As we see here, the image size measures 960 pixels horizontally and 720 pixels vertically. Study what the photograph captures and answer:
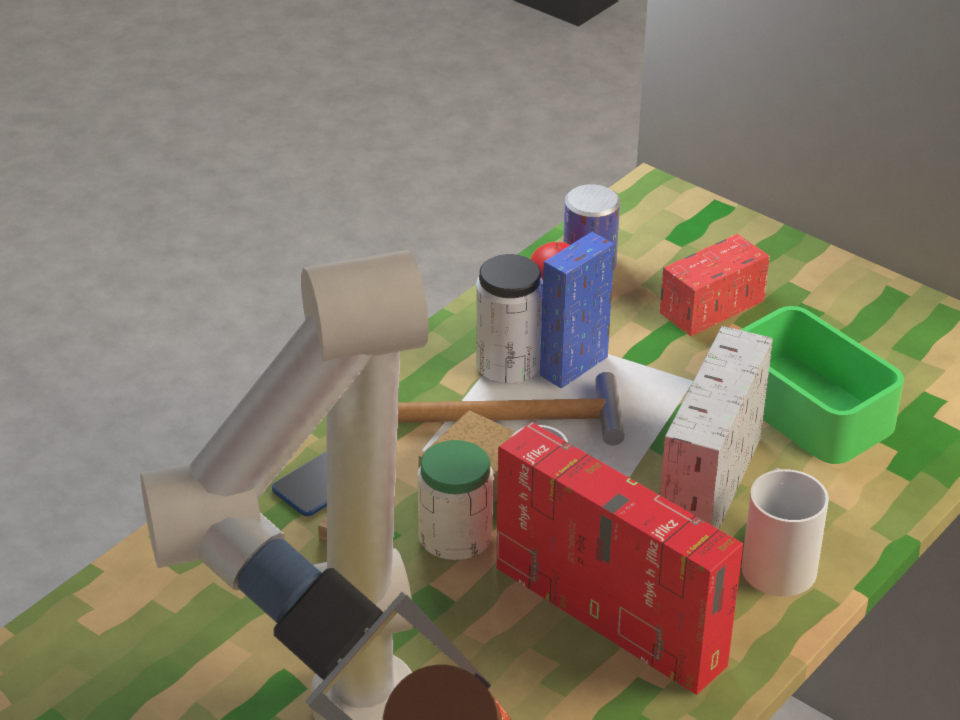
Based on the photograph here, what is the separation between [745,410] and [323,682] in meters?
0.794

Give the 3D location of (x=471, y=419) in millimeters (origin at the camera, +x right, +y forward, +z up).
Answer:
(-10, 2421, -72)

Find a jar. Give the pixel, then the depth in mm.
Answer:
[508, 318], 2472 mm

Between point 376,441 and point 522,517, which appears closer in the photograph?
point 376,441

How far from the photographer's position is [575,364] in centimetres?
253.6

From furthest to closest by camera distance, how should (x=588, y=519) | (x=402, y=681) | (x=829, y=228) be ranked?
(x=829, y=228) > (x=588, y=519) > (x=402, y=681)

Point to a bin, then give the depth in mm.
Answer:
(829,382), 2547 mm

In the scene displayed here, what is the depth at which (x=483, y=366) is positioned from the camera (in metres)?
2.540

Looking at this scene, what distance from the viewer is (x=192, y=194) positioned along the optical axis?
446.2 cm

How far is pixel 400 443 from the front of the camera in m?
2.455

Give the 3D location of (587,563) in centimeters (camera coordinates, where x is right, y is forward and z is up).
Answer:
(11.6, 216.2, -21.9)

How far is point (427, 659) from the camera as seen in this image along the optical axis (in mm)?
2180

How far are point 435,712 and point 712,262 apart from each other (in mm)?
1221

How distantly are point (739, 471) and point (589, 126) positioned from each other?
241.3 cm

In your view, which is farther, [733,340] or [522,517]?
[733,340]

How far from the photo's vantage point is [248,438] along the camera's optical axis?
1.698 m

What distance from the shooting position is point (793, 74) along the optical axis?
8.799 feet

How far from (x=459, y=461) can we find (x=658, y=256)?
2.063 ft

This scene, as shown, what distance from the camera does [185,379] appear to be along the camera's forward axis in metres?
3.960
